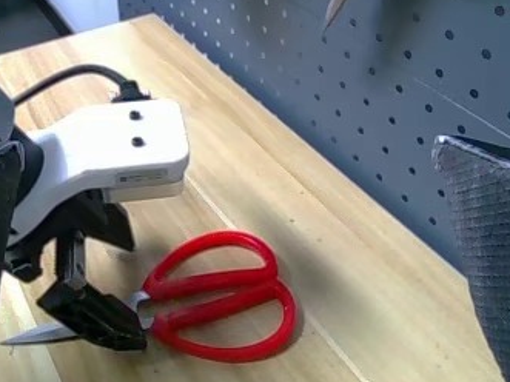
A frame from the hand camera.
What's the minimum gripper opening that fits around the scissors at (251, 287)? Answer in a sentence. The physical width of the scissors at (251, 287) comes out to 8.3 cm.
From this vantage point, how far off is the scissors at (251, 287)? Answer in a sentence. Along the camera's viewing axis, the scissors at (251, 287) is 36.1 cm out.
